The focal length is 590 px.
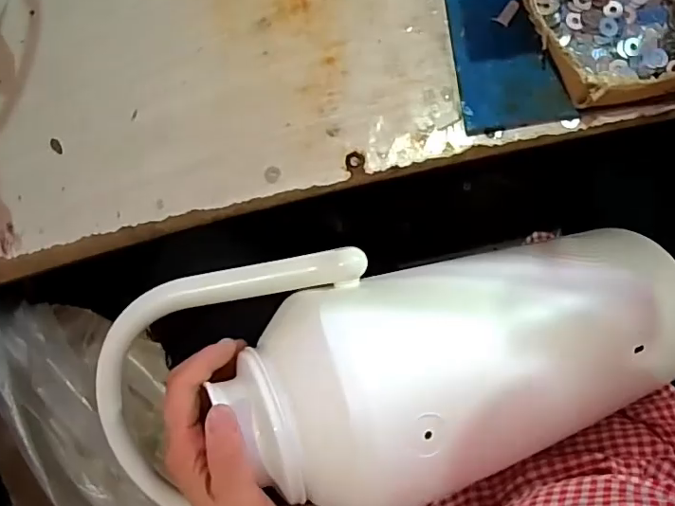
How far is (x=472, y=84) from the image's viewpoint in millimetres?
402

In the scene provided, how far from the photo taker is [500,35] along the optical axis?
0.395 metres

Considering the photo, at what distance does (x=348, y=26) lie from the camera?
1.426 ft

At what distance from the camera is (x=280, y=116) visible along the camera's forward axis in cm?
45.2

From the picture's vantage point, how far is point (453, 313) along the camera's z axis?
33.6cm

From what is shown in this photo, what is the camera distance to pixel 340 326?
1.056ft

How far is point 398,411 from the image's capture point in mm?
305

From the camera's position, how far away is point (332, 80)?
0.440m

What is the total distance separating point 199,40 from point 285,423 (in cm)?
32.0

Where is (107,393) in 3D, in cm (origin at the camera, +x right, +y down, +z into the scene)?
(-16.8, 9.6, 38.1)

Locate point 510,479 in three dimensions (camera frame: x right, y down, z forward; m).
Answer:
(0.124, 0.178, 0.416)

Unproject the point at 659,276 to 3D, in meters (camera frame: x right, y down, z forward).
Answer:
(0.232, 0.019, 0.377)

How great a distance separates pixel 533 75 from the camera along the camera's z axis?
39.2 cm
